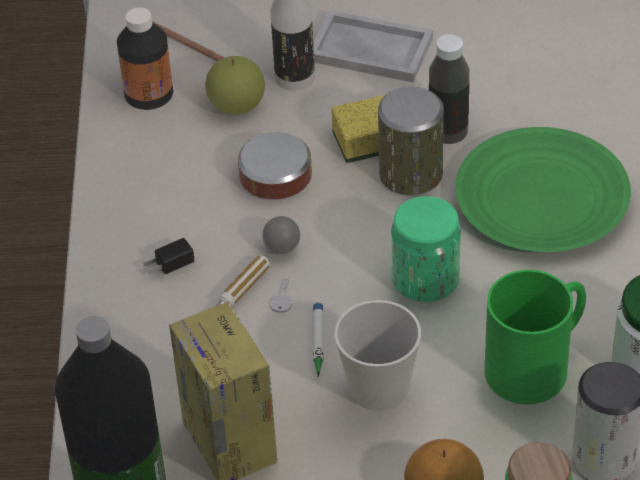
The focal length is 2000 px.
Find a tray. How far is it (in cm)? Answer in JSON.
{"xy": [371, 46], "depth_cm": 248.5}
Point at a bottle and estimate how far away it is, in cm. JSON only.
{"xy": [144, 61], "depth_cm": 236.9}
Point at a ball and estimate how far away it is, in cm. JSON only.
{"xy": [281, 235], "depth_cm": 222.6}
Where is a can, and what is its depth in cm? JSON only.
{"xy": [607, 422], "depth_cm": 194.7}
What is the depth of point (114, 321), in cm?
219.7
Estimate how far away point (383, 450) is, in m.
2.064
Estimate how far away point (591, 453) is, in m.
1.992
